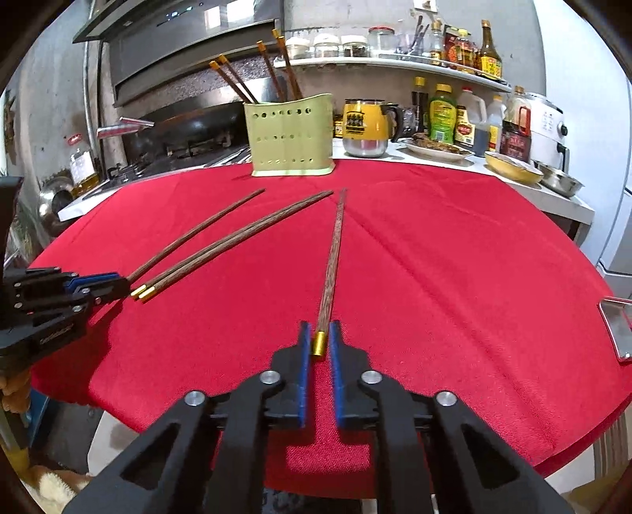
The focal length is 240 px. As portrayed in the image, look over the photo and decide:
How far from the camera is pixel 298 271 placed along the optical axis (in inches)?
7.07

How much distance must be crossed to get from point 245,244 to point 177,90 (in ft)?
3.391

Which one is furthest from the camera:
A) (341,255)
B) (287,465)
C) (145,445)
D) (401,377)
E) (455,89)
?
(455,89)

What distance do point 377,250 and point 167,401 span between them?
18.5 centimetres

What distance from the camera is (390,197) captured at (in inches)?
11.26

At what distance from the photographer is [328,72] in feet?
2.118

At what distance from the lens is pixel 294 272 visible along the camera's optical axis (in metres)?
0.179

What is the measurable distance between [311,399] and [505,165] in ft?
2.085

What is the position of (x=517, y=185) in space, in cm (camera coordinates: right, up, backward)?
(47.0, 20.1, -40.7)

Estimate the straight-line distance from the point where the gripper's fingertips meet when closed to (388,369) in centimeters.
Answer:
4.1

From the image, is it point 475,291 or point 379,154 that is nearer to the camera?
point 475,291

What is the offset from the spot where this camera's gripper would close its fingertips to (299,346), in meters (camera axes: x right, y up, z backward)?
(-0.009, 0.004, 0.028)

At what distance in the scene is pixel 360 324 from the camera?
0.455 feet

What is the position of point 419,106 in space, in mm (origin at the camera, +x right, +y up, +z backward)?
(340, 553, -638)

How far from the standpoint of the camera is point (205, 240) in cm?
22.3

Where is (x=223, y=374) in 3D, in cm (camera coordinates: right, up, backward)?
(-5.1, -5.5, -11.4)

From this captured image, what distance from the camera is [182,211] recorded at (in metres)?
0.292

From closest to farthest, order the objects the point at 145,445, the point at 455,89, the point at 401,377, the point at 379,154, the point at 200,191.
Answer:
the point at 145,445
the point at 401,377
the point at 200,191
the point at 379,154
the point at 455,89

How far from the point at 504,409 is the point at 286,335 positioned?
131mm

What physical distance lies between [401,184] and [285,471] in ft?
1.164

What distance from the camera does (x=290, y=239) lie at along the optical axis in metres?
0.215

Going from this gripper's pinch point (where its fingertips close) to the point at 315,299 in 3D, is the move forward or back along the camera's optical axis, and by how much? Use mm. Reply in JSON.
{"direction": "forward", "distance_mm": 27}

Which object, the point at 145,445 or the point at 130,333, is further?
the point at 130,333

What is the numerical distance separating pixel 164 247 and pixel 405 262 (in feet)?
0.771

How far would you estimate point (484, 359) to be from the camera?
109 millimetres

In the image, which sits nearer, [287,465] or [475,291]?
[287,465]

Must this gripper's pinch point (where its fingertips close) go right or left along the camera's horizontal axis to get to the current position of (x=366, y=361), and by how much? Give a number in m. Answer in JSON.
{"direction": "right", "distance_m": 0.018}
